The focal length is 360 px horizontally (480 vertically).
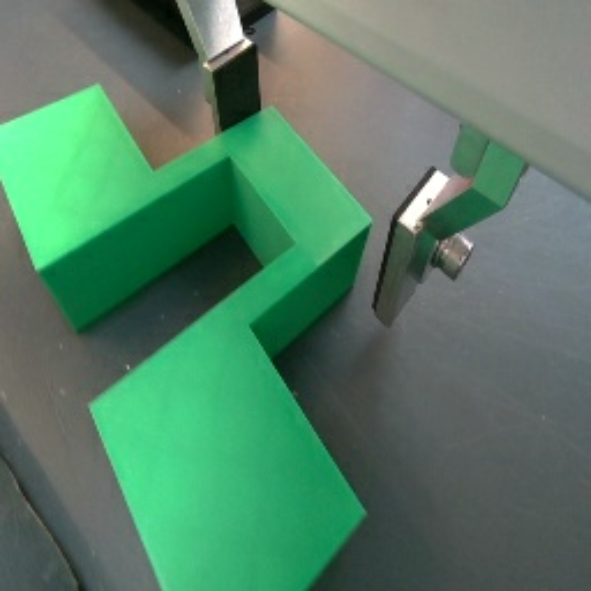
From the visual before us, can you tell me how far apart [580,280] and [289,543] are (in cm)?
16.5

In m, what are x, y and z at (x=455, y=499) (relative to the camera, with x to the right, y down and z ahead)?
(0.056, 0.052, 0.121)

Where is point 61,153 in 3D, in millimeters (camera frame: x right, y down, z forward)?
(-87, -41, 137)

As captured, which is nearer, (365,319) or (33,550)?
(33,550)

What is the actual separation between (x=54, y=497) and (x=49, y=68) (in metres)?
0.184

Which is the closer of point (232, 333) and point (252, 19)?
point (232, 333)

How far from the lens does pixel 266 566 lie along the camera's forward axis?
0.266ft

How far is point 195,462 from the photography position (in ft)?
0.321

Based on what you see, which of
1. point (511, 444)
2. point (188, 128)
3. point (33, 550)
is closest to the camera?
point (33, 550)

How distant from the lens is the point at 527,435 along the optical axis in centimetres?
13.2

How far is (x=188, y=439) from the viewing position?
0.103m

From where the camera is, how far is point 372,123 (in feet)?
0.668

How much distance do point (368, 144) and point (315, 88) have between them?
45 millimetres

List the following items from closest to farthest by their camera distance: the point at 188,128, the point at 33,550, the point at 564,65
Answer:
1. the point at 564,65
2. the point at 33,550
3. the point at 188,128

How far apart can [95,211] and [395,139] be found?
0.502 ft

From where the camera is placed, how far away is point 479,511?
0.119m

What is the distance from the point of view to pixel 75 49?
0.702 feet

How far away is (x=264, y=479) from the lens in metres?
0.101

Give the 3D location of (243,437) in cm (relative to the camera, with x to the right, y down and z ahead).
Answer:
(-1.4, 3.2, 10.7)

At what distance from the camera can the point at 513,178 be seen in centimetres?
8.5

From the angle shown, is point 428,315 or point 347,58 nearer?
point 428,315

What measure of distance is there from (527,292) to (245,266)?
4.96 inches

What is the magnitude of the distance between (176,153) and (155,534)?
140 mm
